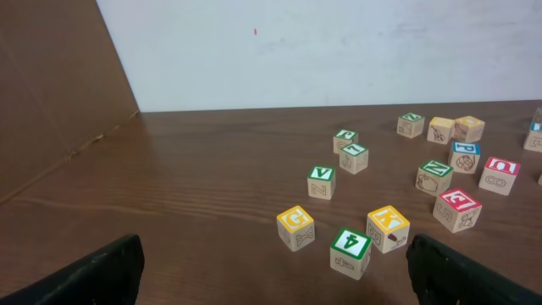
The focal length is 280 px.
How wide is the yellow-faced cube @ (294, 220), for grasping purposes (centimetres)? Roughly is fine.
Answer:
Approximately 4 cm.
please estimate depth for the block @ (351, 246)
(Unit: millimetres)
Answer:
Estimated at 254 mm.
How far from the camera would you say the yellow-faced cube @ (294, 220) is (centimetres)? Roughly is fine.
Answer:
The depth is 29 cm.
